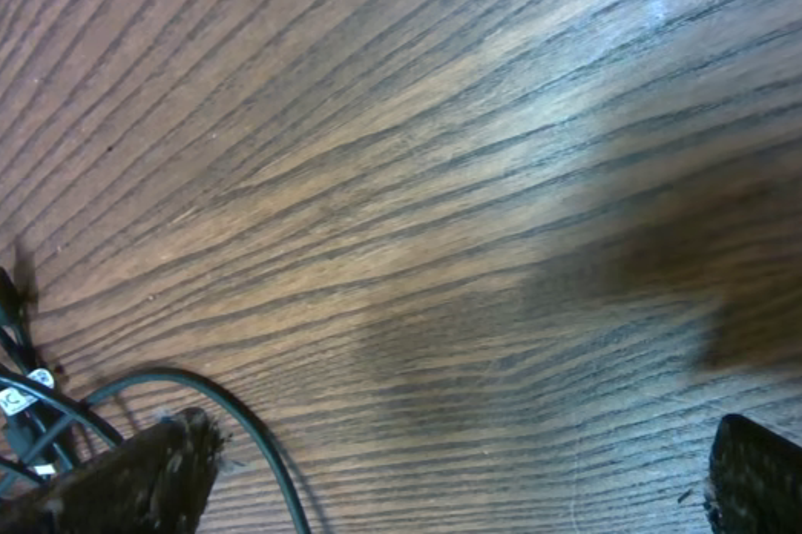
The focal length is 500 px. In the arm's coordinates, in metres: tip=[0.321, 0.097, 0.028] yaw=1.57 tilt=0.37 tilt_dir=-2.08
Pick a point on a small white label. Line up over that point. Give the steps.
Small white label: pixel (14, 402)
Spot straight below the gripper: (519, 356)
Offset right in the picture ~ -0.220 m
Offset up in the picture ~ -0.057 m
Picture right, in the arm's axes = (cos(yaw), sin(yaw)) = (cos(1.57), sin(1.57)) = (0.001, 1.000)
Picture up, in the arm's axes = (-sin(yaw), cos(yaw)) = (-1.000, 0.001)
Move = offset right * picture right + offset up * picture up = -0.220 * (0.001, 1.000) + (-0.057) * (-1.000, 0.001) = (0.057, -0.220) m
New position = tip + move = (0.321, 0.097) + (0.057, -0.220) = (0.378, -0.123) m
Distance to move = sqrt(0.057**2 + (-0.220)**2) = 0.227 m
Lined up before the move (within 0.02 m)? 0.227 >= 0.02, so no
